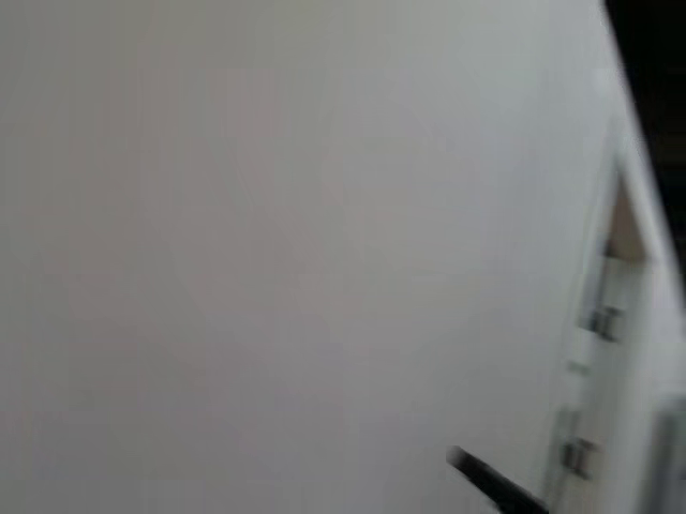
the surface at (164, 429) → the bare white tabletop at (268, 257) length ... 17 cm
proximity winner the surface at (564, 31) vs the surface at (164, 429) ... The surface at (164, 429)
dist the surface at (564, 31) to the surface at (459, 115) ... 43 cm
the surface at (459, 115) depth ... 88 cm
farther target (the surface at (530, 74), the bare white tabletop at (268, 257)) ... The surface at (530, 74)
